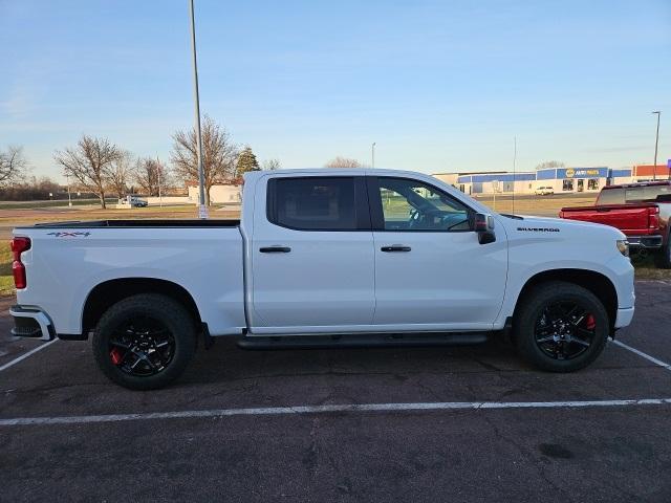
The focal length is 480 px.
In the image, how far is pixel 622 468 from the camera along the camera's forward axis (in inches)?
119

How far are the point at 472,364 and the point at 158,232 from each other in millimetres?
3302

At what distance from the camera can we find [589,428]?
357cm

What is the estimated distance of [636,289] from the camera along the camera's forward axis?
833 cm

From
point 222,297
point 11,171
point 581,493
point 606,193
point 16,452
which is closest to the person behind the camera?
point 581,493

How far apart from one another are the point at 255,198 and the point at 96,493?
2518mm

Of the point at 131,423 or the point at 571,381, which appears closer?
the point at 131,423

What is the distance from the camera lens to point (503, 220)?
4480 mm

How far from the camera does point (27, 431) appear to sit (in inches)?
144

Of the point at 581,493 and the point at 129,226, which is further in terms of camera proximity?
the point at 129,226

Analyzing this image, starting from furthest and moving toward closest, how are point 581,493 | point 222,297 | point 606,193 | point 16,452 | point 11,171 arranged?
point 11,171 > point 606,193 > point 222,297 > point 16,452 > point 581,493

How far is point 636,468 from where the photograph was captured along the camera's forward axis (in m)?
3.03

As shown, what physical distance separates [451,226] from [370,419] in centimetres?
183

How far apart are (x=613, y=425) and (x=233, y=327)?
10.2 feet

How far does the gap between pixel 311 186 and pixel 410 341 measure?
1681 millimetres

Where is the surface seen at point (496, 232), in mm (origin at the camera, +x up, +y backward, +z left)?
(176, -4395, -1460)

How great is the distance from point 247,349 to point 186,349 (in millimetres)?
538

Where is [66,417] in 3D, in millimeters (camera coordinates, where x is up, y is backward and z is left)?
(-1324, -3859, 2143)

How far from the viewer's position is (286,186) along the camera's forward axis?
441 cm

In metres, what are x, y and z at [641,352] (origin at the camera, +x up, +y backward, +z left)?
(-1.08, -5.19, -3.28)

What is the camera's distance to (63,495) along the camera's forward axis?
2855 mm

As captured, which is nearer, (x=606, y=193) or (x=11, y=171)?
(x=606, y=193)

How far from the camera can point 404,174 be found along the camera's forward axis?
14.7 feet
